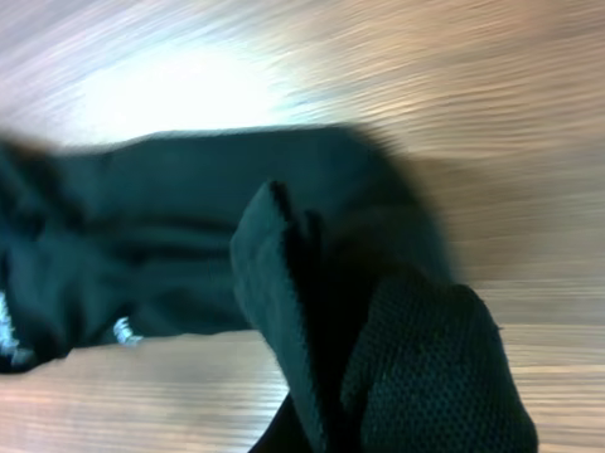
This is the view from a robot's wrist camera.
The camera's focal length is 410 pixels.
How far away from the fingertips is the garment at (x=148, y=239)? Use centimetres. A rough figure will do. Just the number. 24
